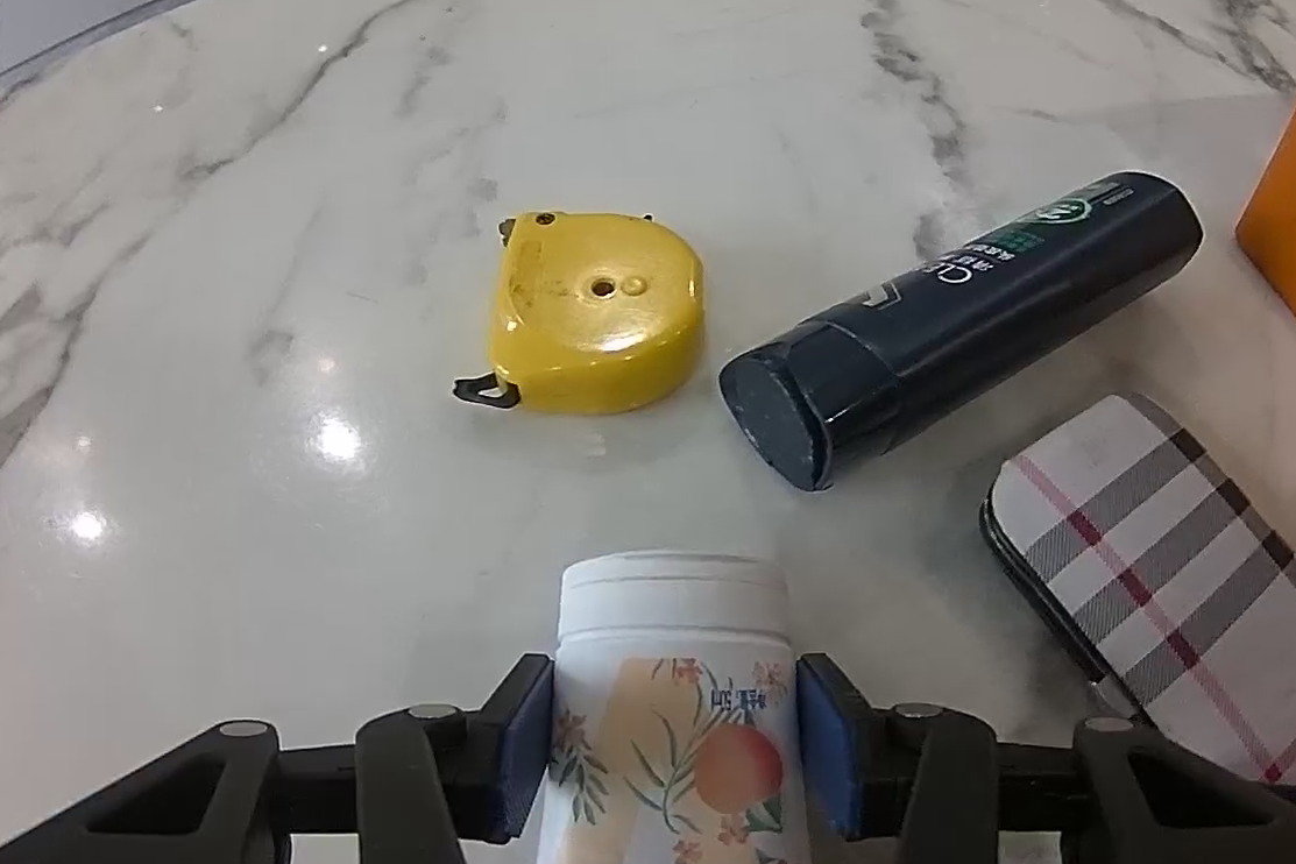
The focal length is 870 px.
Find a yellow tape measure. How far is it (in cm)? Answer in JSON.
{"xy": [600, 321], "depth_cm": 18.8}
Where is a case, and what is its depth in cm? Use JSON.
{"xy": [1194, 601], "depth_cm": 15.0}
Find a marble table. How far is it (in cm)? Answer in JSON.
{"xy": [216, 217], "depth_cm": 24.3}
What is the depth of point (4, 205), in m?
0.261
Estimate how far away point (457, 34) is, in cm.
29.3
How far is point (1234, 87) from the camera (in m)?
0.286
